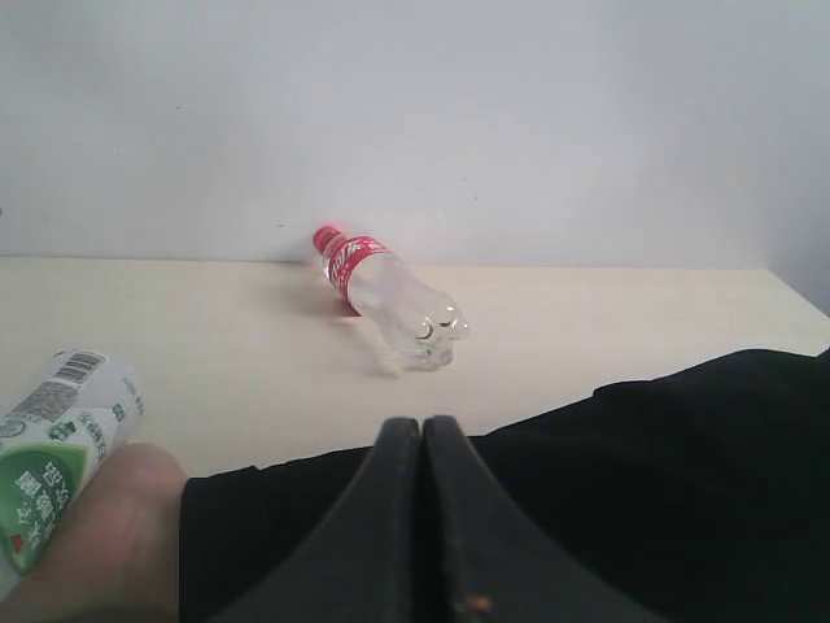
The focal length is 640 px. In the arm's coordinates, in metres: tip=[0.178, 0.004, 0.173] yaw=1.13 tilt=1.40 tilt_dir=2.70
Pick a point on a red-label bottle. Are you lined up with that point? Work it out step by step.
Red-label bottle: at (383, 292)
Where the gripper would land, going straight down: below the picture
Error right in the picture: about -0.016 m
Error up in the picture: about 0.396 m
Picture right, in the arm's axes = (cos(yaw), sin(yaw)) = (cos(1.13), sin(1.13)) = (0.427, 0.904)
Picture up, in the arm's axes = (-sin(yaw), cos(yaw)) = (-0.904, 0.427)
Move = error right * picture right + error up * picture up = -0.016 * (0.427, 0.904) + 0.396 * (-0.904, 0.427) = (-0.365, 0.155) m
New position = tip + move = (0.178, 0.004) + (-0.365, 0.155) = (-0.187, 0.159) m
Distance to move = sqrt((-0.365)^2 + 0.155^2) = 0.397 m
Lined up (within 0.02 m)? 0.397 >= 0.02, so no
